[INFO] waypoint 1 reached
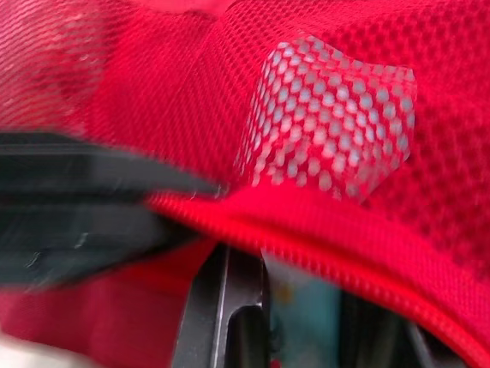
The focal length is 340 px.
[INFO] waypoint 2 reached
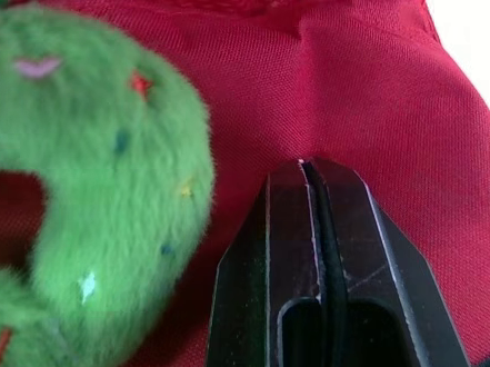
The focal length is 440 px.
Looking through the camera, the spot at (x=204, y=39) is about 10.1 cm away.
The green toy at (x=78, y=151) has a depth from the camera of 5.9 cm.
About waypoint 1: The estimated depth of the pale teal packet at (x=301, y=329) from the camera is 6.8 cm.
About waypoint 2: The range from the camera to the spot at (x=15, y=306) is 6.3 cm.
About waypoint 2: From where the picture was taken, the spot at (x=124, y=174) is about 6.1 cm away.
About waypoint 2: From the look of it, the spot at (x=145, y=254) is 6.4 cm from the camera.
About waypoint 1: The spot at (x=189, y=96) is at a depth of 12.2 cm.
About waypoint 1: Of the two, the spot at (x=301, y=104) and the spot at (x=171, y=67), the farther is the spot at (x=171, y=67).
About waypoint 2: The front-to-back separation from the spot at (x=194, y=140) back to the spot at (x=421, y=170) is 3.0 cm.
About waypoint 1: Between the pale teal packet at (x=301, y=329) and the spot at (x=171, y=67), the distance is 11.0 cm.
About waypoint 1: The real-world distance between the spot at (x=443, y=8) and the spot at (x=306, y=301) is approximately 8.7 cm.
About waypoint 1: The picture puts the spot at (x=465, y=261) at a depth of 6.6 cm.
